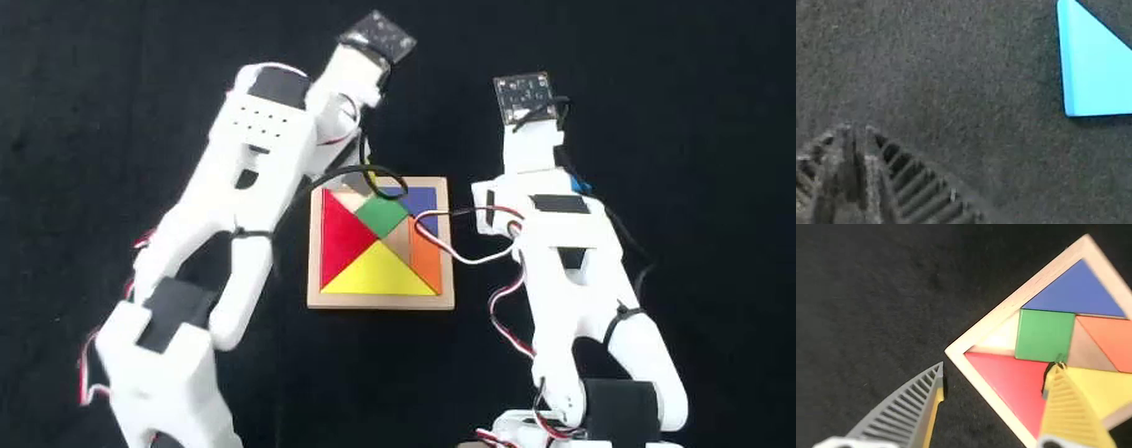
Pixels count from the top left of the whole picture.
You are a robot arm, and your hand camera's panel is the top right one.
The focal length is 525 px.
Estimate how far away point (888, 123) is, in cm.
15.2
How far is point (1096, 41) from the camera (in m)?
0.15
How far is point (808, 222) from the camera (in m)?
0.10
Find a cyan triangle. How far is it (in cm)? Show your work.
Location: (1106, 76)
Endpoints: (1069, 116), (1130, 48)
Size in pixels = √((1130 - 1069)² + (116 - 48)²) = 91 px
Physical size ≈ 2.6 cm
Depth = focal length × physical size / size in pixels = 525 × 2.6 / 91 = 15.0 cm
